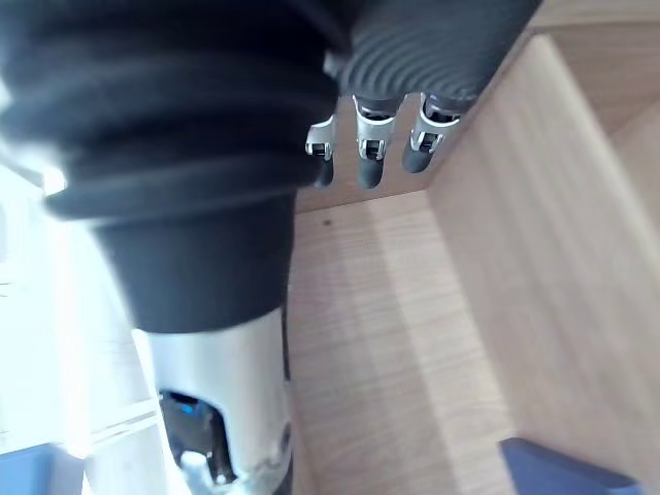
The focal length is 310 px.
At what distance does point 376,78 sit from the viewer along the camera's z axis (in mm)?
85

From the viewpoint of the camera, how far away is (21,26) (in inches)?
1.54

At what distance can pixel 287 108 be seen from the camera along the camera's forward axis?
0.055 m

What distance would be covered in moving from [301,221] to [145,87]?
0.558 meters

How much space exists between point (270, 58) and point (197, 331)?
5.1 cm

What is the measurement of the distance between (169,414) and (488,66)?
0.400 feet

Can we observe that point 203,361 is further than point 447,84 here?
No

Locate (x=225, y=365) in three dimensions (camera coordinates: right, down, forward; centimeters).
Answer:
(-2.0, 2.1, 6.3)

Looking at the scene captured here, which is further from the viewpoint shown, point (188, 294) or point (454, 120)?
point (454, 120)

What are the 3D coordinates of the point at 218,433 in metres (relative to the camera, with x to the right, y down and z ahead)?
(-0.022, 0.037, 0.067)

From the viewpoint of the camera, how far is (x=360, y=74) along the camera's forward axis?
80mm

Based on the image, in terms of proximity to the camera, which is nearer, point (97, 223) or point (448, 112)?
point (97, 223)

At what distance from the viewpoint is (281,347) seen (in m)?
0.070

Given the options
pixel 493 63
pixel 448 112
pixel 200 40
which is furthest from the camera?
pixel 448 112

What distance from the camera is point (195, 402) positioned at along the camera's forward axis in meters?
0.069

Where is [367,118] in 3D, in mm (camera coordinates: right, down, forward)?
(23, -71, 154)

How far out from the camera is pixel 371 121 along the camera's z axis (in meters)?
0.156

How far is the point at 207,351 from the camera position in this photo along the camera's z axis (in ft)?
0.207

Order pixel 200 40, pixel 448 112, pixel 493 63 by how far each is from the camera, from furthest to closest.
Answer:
1. pixel 448 112
2. pixel 493 63
3. pixel 200 40

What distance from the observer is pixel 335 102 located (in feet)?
0.216

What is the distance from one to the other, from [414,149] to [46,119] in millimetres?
166

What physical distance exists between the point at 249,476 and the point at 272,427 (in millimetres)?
13
